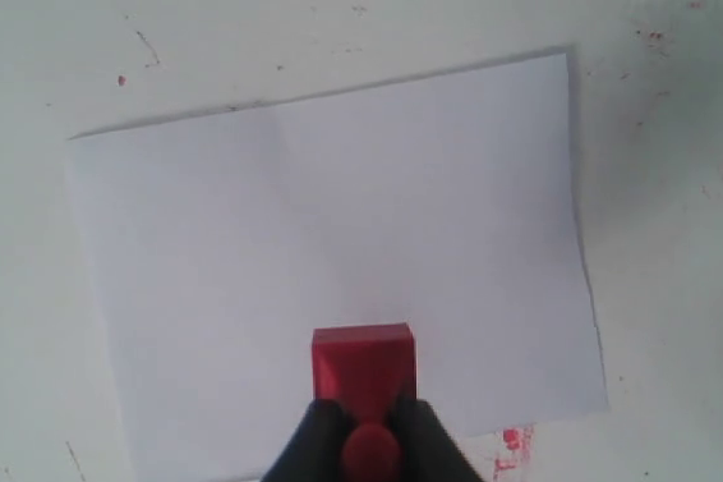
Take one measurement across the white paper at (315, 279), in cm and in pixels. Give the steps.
Physical size ≈ 14.1 cm
Endpoints: (104, 315), (580, 235)
Size in pixels = √((580 - 104)² + (315 - 235)²) = 483 px
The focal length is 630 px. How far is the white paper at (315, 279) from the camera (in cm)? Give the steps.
Depth = focal length × physical size / size in pixels = 630 × 14.1 / 483 = 18.4 cm
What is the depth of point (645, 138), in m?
0.183
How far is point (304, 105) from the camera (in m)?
0.180
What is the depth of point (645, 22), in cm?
18.0
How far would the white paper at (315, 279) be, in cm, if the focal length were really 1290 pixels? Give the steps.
Depth = focal length × physical size / size in pixels = 1290 × 14.1 / 483 = 37.7 cm
